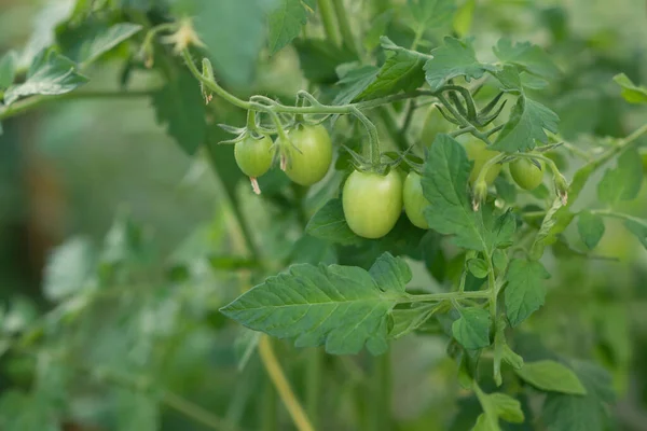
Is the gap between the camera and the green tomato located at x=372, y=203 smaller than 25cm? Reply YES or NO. NO
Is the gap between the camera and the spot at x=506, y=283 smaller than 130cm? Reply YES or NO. YES
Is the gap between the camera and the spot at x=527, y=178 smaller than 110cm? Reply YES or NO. YES
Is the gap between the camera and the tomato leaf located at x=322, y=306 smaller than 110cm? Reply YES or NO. YES
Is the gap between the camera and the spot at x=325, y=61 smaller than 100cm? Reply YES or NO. YES
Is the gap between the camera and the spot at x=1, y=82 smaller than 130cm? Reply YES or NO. YES
